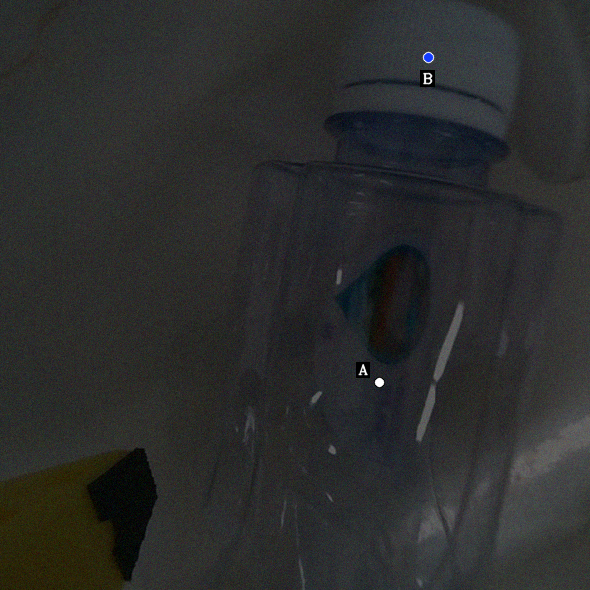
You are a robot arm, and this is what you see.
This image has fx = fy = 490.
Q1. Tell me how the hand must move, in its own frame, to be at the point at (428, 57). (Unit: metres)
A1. right: 0.008 metres, then up: 0.073 metres, then forward: 0.011 metres

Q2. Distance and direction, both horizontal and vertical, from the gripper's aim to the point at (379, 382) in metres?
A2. right: 0.001 metres, then up: 0.002 metres

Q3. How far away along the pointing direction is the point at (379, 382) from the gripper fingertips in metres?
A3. 0.027 metres

